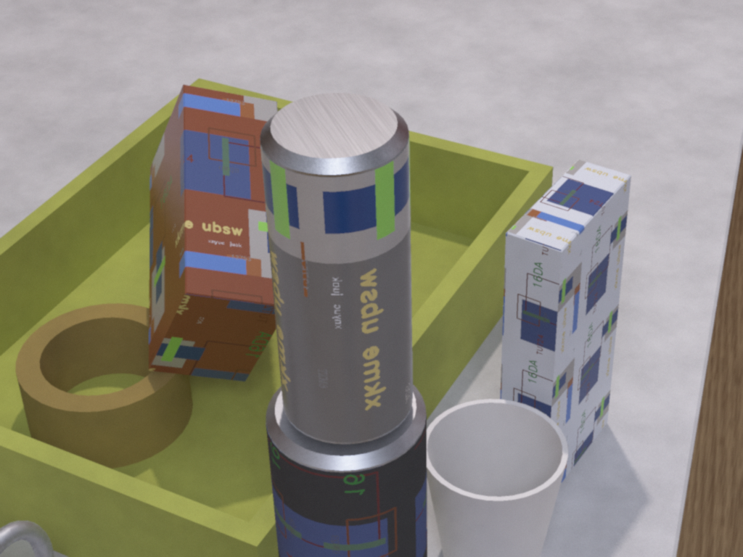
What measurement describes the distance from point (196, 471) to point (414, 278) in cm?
23.6

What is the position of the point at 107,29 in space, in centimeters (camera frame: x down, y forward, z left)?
(-23.7, 136.9, 25.2)

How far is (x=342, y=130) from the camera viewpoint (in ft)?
1.655

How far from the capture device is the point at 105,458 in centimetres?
88.4

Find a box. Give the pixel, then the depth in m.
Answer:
(566, 302), 0.777 m

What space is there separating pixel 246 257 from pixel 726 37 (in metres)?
0.659

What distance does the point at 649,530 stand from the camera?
841 mm

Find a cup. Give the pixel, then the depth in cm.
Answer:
[494,466], 83.0 cm

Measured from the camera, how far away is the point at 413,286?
1030 millimetres

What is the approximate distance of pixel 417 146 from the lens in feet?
3.446

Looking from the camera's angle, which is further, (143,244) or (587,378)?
(143,244)

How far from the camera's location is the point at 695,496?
1821 mm

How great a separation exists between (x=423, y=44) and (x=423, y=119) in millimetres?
134

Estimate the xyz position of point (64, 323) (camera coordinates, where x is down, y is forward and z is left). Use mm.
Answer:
(29, 929, 198)

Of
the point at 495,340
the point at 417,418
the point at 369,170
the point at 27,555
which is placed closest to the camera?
the point at 369,170

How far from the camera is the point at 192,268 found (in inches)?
32.45

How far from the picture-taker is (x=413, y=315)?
1003mm

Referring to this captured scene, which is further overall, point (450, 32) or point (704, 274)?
point (450, 32)

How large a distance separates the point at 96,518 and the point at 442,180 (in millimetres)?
388
